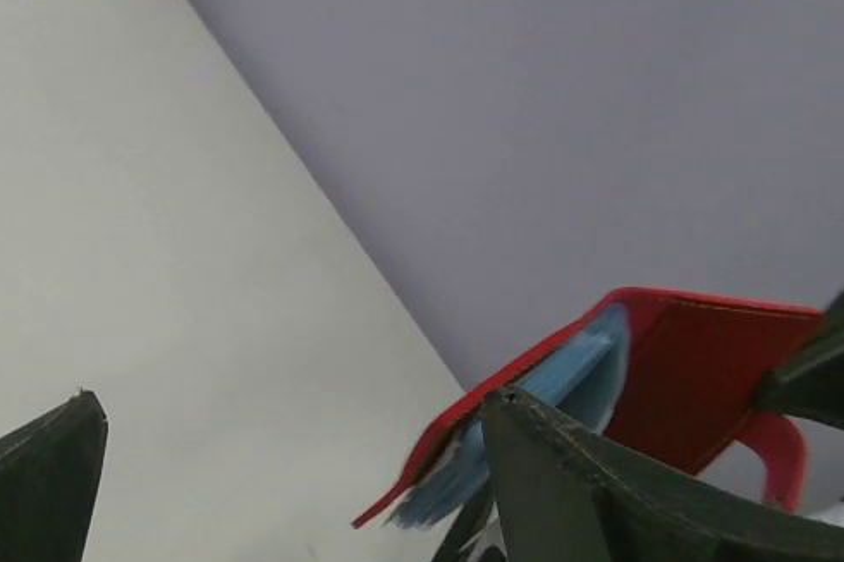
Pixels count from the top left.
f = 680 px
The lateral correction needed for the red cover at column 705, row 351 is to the right.
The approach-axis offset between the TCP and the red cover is 2 inches.
